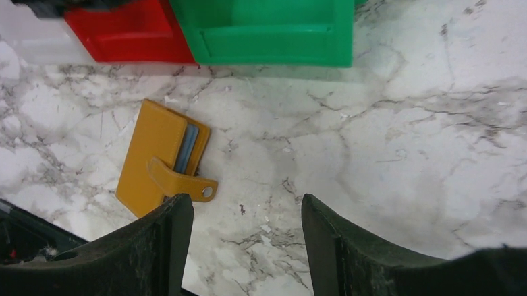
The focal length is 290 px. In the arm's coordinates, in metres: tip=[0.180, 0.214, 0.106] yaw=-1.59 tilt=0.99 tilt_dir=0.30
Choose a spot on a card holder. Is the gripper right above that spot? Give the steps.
Card holder: at (160, 158)
Spot straight below the gripper: (300, 191)
Gap right in the image ≈ -0.116 m
Gap up in the image ≈ 0.029 m
Image right, in the arm's axes = (cos(yaw), sin(yaw)) = (cos(-1.59), sin(-1.59)) = (-0.019, -1.000)
Image up, in the arm's axes = (-sin(yaw), cos(yaw)) = (1.000, -0.019)
Move = gap right × image right + gap up × image up = -0.116 × (-0.019, -1.000) + 0.029 × (1.000, -0.019) = (0.031, 0.115) m
New position = tip + move = (0.180, 0.214) + (0.031, 0.115) = (0.211, 0.329) m
Distance to move = √(0.031² + 0.115²) = 0.119 m
Lined up (within 0.02 m)? 0.119 ≥ 0.02, so no
